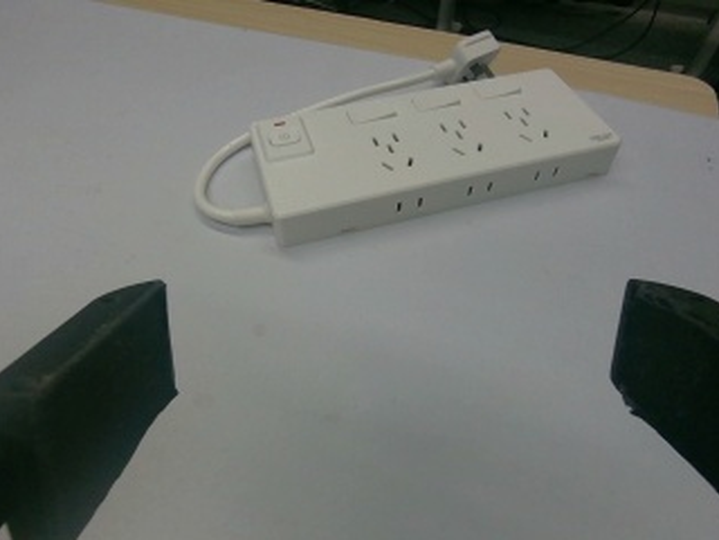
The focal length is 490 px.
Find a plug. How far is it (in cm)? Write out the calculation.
Position in the image: (466, 68)
Opposite edges: (440, 72), (500, 48)
Apparent size = sqrt((500 - 440)^2 + (72 - 48)^2) = 65 px
True size ≈ 4.7 cm
Depth = focal length * true size / apparent size = 490 * 4.7 / 65 = 35.4 cm
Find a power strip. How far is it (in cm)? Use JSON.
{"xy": [387, 160], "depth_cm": 28.2}
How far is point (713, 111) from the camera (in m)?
0.391
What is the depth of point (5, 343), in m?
0.240
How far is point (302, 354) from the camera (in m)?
0.234
